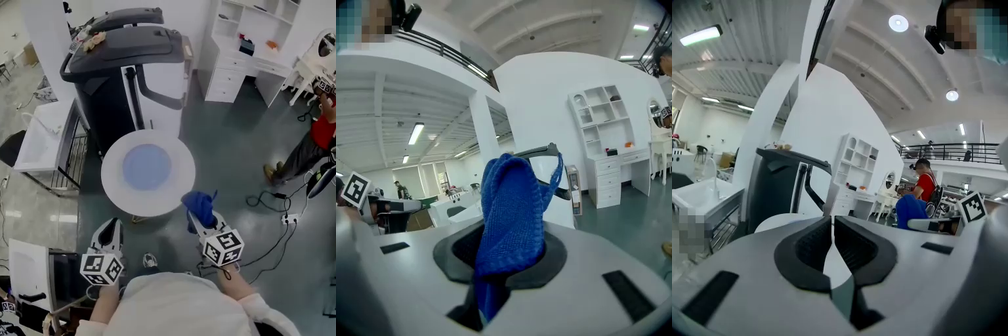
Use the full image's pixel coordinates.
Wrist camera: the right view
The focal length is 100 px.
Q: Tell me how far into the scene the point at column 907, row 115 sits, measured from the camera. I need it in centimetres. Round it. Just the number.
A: 486
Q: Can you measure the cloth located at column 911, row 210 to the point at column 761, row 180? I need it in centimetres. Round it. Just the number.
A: 87
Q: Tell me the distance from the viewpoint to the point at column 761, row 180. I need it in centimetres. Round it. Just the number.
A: 61
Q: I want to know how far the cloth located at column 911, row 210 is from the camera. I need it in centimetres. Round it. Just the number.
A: 21
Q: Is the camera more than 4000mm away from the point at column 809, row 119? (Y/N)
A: N
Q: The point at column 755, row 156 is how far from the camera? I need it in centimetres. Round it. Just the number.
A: 91
